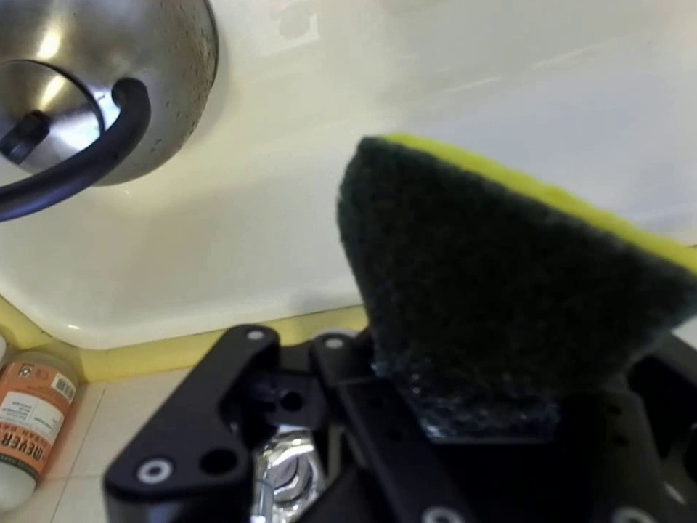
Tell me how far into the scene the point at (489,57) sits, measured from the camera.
0.439 m
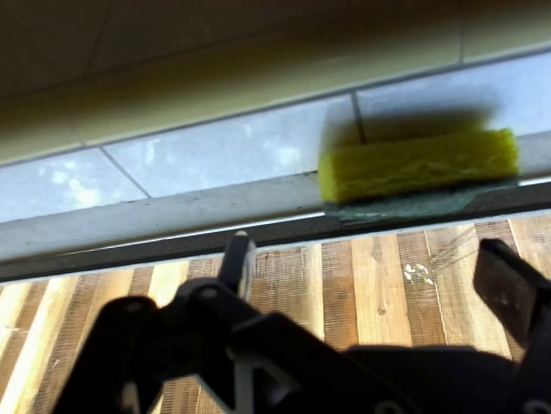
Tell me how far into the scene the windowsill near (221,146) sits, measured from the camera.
0.178 m
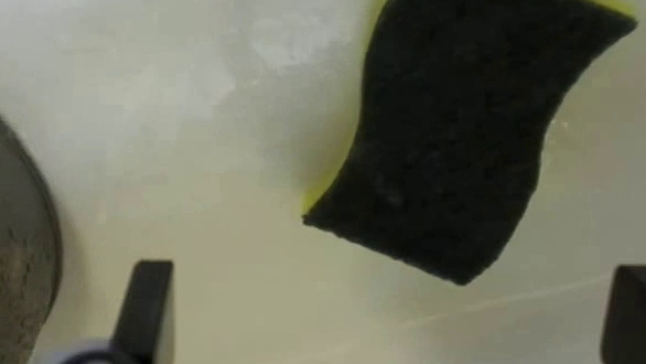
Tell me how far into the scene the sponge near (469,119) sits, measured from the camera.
0.282 m
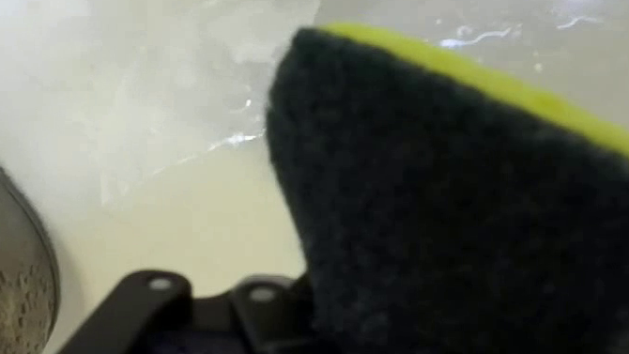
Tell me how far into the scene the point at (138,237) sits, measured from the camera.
0.278 m
